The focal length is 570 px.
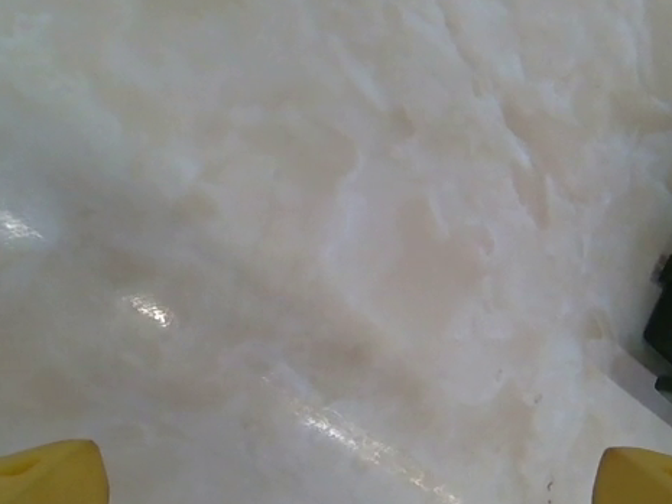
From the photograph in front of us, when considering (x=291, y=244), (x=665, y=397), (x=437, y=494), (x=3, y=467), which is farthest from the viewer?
(x=665, y=397)

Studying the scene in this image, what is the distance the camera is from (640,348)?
0.25m

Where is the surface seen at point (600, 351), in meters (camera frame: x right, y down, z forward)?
(0.113, 0.042, 0.238)

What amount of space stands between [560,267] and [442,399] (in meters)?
0.07

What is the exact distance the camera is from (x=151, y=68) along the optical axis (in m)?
0.17

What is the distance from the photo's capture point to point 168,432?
16.7 cm

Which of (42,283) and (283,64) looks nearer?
(42,283)

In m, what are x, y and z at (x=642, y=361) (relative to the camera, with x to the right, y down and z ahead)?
(0.137, 0.049, 0.248)

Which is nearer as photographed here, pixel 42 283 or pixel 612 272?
pixel 42 283

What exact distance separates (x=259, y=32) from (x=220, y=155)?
0.04 meters

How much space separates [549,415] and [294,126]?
0.499ft

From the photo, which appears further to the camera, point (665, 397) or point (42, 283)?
point (665, 397)

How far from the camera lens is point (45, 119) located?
15.6cm

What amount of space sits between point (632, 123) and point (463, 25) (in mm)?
94

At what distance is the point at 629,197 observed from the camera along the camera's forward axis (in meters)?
0.25

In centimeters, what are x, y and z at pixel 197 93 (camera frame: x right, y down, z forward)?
(-4.2, -4.8, 17.3)

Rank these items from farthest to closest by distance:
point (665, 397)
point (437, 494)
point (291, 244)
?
point (665, 397)
point (437, 494)
point (291, 244)

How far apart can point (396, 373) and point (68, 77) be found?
137 millimetres

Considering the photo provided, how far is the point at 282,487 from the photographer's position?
0.18 meters

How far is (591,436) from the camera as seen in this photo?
236mm

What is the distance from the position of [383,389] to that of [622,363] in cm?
11.8

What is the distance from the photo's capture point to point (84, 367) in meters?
0.16

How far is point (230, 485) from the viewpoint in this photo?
174 millimetres
